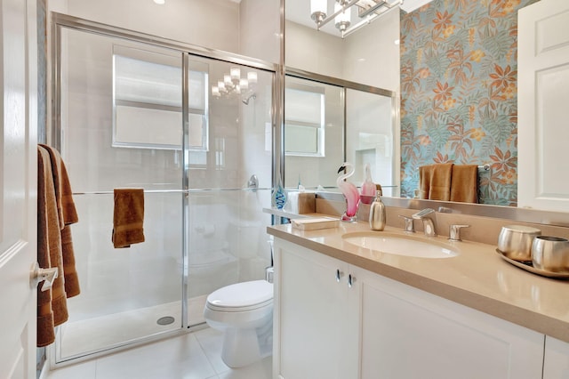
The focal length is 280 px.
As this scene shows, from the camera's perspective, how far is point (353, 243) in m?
1.21

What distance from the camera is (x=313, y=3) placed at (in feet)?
6.81

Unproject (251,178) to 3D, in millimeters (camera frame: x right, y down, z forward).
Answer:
(-312, -104, 2650)

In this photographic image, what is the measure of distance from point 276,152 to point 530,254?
1.92 m

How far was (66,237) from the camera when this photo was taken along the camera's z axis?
126cm

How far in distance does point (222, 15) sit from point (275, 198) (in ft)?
6.43

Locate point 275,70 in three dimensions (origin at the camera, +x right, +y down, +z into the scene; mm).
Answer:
(-81, -1027, 2451)

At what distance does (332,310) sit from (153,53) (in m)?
2.43

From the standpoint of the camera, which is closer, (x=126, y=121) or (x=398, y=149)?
(x=398, y=149)

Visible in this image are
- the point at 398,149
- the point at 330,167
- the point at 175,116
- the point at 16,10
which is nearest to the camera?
the point at 16,10

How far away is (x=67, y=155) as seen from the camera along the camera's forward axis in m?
2.06

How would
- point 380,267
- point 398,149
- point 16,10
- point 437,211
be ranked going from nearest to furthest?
point 16,10
point 380,267
point 437,211
point 398,149

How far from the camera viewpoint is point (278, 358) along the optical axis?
1.37 m

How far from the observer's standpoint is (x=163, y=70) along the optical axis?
2.44m

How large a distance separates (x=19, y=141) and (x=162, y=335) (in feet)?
6.16

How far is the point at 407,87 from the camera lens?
142 centimetres

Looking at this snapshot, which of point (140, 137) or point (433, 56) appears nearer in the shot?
point (433, 56)

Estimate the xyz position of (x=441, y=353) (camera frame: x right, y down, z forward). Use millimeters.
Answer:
(406, 425, 733)

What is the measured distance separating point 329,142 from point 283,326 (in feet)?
4.29

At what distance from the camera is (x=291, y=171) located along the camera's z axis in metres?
2.45

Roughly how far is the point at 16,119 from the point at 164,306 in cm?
224

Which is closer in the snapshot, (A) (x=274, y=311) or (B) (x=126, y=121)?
(A) (x=274, y=311)

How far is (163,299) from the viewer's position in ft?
8.17
